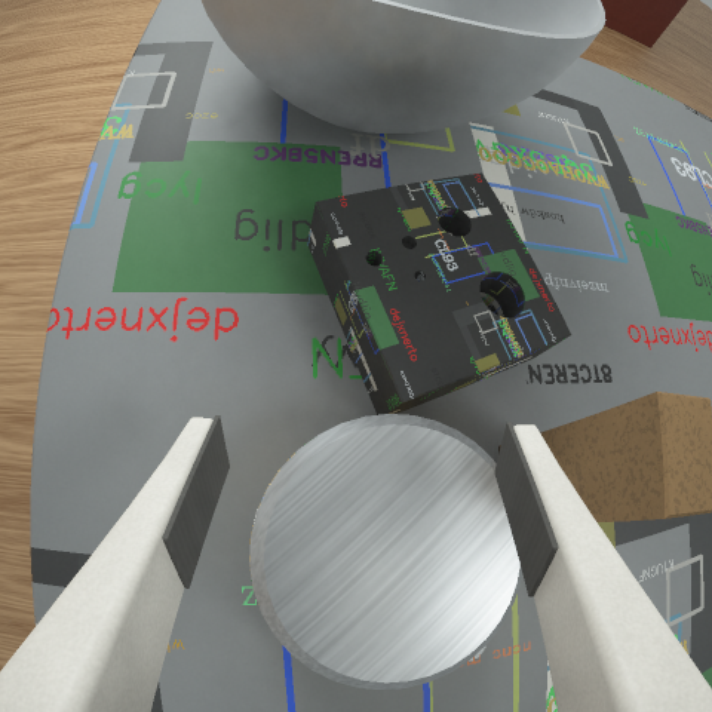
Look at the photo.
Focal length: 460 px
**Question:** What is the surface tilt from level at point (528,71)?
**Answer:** Approximately 82 degrees.

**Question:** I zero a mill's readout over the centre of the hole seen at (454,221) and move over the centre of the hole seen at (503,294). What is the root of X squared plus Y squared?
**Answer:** Approximately 3 centimeters.

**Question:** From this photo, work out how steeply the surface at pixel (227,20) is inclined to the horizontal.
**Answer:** Approximately 75 degrees.

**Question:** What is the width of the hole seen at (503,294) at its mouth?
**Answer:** Approximately 2 centimeters.

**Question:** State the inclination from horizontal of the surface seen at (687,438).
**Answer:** Approximately 0 degrees.

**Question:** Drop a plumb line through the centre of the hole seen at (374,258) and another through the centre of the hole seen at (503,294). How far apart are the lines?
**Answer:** Approximately 5 centimeters.

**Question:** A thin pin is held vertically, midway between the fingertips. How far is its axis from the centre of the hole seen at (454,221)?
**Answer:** Approximately 10 centimeters.

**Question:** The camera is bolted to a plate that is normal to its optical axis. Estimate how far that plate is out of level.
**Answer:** Approximately 22 degrees.

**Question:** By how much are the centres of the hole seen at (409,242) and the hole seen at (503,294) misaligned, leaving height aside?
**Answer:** Approximately 4 centimeters.

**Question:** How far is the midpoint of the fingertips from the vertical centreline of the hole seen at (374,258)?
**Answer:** Approximately 7 centimeters.

